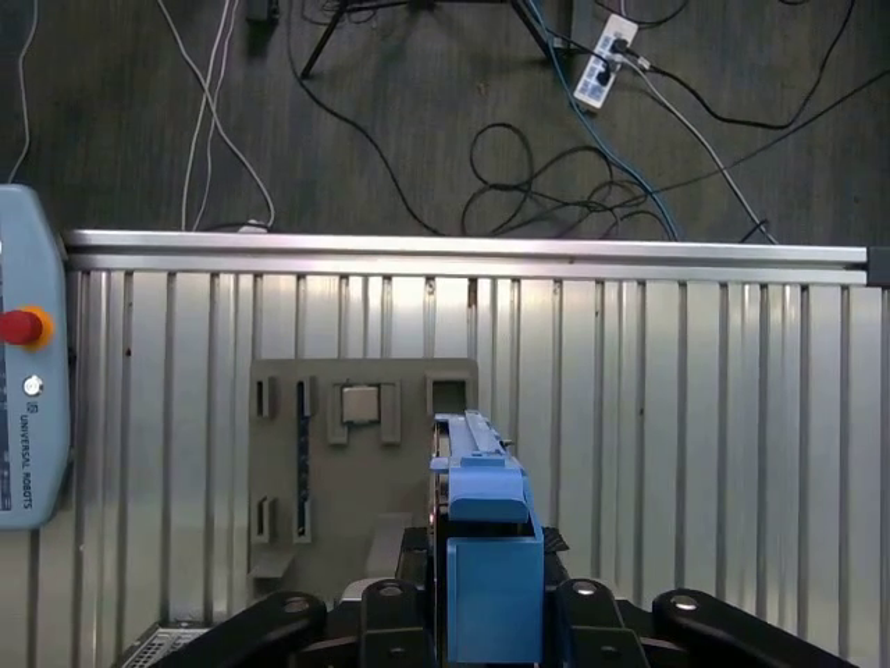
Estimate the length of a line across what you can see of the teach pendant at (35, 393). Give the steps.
Real span ≈ 28.7 cm
Edges: (35, 194), (35, 528)
Span in the image = 528 − 194 = 334 px
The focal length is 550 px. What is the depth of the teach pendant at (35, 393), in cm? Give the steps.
Depth = focal length × real span ÷ span in the image = 550 × 28.7 ÷ 334 = 47.3 cm
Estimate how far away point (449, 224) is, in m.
1.364
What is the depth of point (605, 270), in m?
0.519
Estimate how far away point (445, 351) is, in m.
0.515
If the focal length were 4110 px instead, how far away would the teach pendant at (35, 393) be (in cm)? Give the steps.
Depth = focal length × real span ÷ span in the image = 4110 × 28.7 ÷ 334 = 353.2 cm
